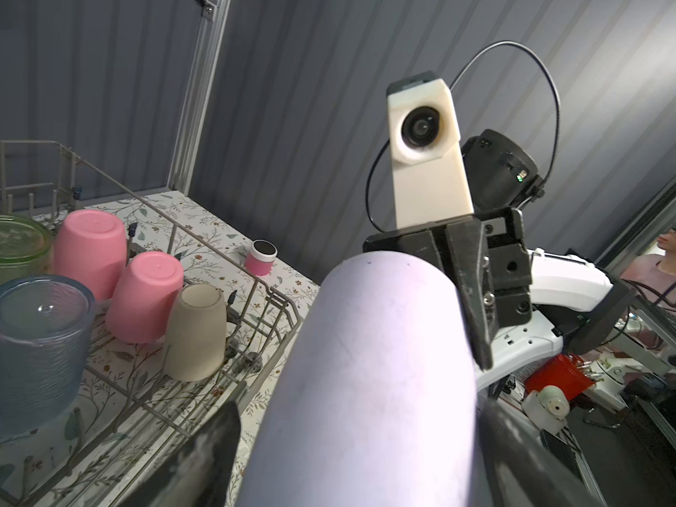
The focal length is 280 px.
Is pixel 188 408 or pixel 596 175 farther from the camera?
pixel 596 175

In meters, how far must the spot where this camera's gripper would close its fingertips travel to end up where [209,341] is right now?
0.337

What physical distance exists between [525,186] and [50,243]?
45.7 cm

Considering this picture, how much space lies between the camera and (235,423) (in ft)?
0.305

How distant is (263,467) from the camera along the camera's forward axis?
7.1 cm

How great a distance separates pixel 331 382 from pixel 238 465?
1.320 feet

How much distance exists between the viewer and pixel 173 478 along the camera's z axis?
0.066 metres

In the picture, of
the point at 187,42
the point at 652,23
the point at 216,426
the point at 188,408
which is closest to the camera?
the point at 216,426

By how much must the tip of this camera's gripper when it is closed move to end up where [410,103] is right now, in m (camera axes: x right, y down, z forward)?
(0.031, -0.122, 0.047)

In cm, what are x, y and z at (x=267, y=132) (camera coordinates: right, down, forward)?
(-17.5, -28.4, 73.3)

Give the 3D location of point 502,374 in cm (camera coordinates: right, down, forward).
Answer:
(25.3, 17.4, 41.7)

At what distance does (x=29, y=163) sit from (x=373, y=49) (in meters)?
0.672

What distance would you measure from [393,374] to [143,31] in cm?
77.7

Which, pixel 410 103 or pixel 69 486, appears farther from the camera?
pixel 69 486

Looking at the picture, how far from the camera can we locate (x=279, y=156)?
2.439 feet

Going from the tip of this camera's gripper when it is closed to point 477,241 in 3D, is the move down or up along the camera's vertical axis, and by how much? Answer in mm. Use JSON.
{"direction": "up", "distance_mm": 57}

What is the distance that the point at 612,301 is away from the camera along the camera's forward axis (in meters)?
0.347

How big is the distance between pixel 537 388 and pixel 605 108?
2.266ft

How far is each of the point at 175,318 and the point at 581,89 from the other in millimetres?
763

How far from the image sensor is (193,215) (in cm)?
76.9

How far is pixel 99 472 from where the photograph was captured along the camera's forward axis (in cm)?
32.8

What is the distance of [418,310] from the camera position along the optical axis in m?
0.093

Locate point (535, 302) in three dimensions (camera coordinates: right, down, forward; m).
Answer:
(0.247, 0.057, 0.336)

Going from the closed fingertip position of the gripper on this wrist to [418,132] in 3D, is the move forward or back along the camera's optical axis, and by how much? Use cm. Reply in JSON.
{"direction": "forward", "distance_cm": 5.5}

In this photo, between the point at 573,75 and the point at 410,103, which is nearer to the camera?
the point at 410,103

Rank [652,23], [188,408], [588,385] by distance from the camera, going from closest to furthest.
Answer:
[188,408] < [652,23] < [588,385]

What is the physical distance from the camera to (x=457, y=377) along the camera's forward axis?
8.4 centimetres
